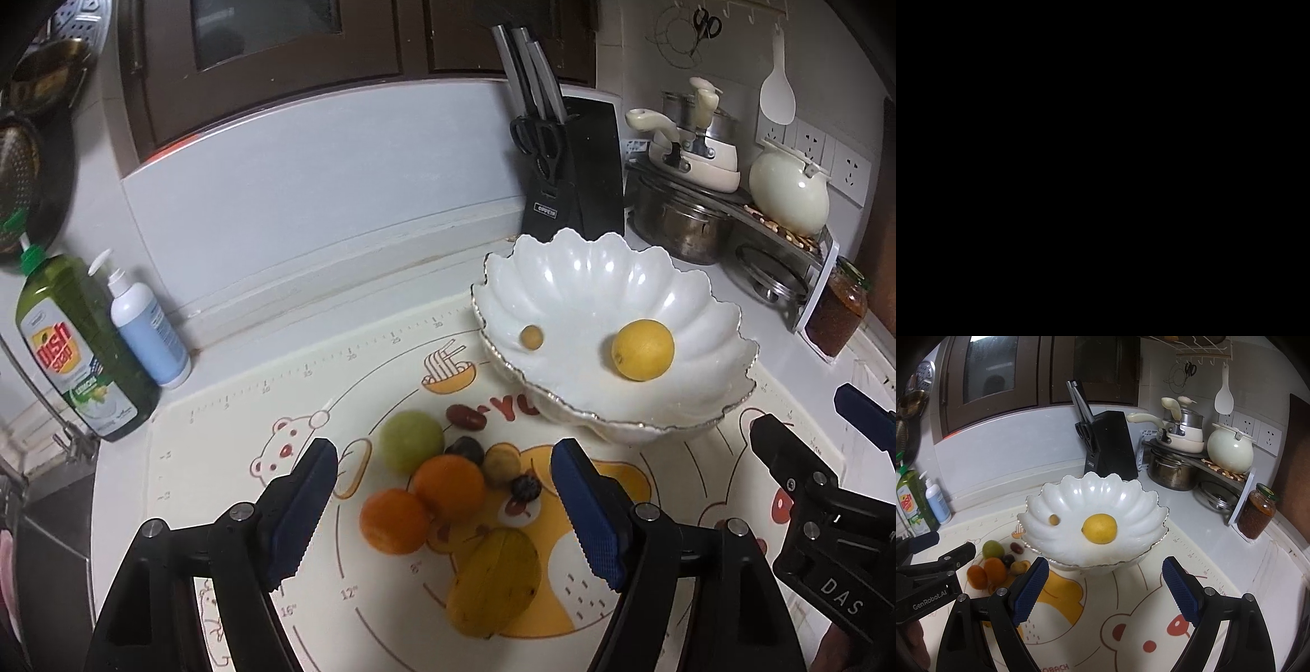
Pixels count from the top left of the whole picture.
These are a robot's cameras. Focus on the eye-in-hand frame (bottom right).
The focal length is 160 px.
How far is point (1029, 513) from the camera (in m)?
0.297
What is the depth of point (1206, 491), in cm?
40.2
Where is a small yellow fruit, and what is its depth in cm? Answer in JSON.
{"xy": [1053, 519], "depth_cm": 34.2}
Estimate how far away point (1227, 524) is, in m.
0.369
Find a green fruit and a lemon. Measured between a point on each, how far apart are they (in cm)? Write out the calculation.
Green fruit: pixel (993, 549), depth ≈ 23.7 cm
Lemon: pixel (1099, 528), depth ≈ 28.1 cm
Offset across the image ≈ 20.1 cm
Depth offset = 28.1 - 23.7 = 4.4 cm
Total distance = √(offset across the image² + depth offset²) = √(20.1² + 4.4²) = 20.6 cm
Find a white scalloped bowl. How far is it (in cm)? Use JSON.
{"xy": [1129, 494], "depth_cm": 38.4}
